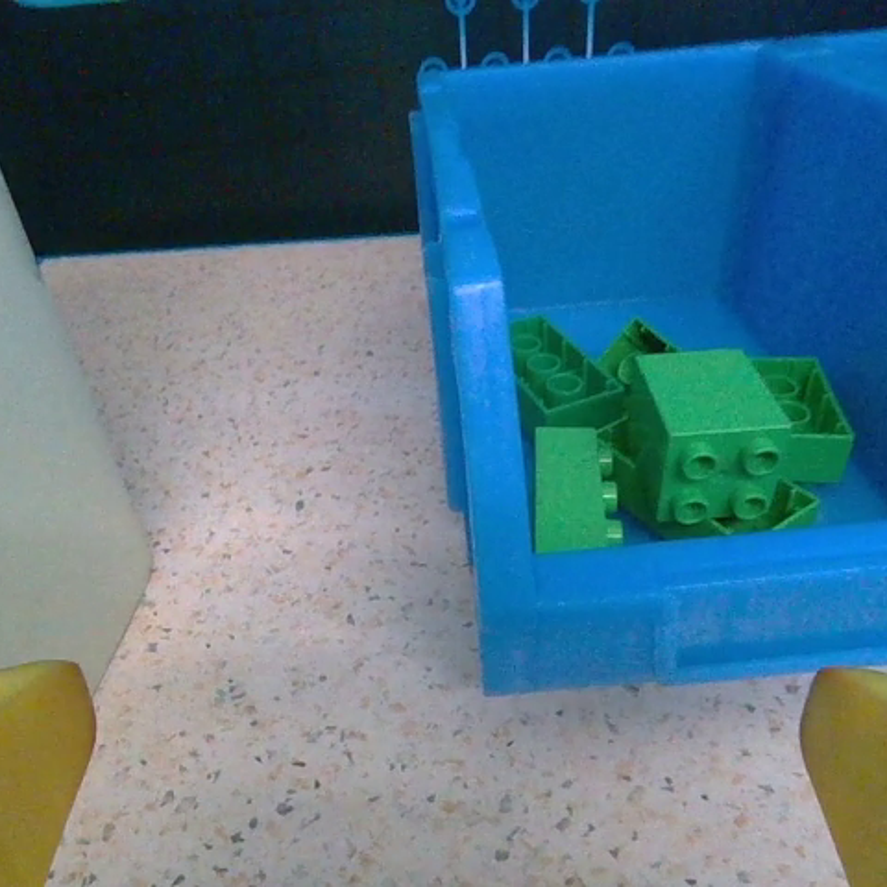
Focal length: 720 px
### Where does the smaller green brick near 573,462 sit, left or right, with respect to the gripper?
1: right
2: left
1: right

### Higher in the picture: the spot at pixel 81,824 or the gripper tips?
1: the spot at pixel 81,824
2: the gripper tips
2: the gripper tips

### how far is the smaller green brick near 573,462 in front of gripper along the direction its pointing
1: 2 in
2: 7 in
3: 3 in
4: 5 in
4: 5 in

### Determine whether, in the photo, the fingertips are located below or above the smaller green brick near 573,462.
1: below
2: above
1: below

